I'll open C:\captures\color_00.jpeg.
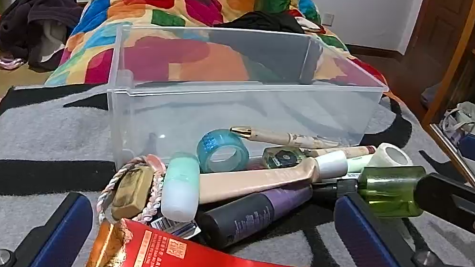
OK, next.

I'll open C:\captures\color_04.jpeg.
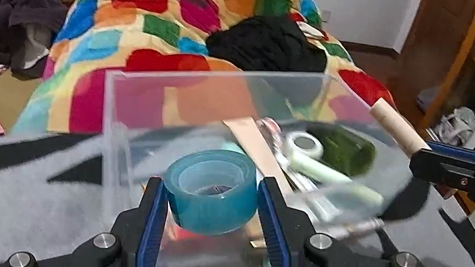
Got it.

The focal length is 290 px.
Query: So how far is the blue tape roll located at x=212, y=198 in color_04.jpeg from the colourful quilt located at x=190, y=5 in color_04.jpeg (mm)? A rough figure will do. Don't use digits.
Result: Seven hundred sixty-five millimetres.
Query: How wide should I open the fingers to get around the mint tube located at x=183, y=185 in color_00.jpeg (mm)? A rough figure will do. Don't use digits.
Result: Twenty-four millimetres.
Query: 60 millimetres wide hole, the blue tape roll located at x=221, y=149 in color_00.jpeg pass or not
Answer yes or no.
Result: Yes.
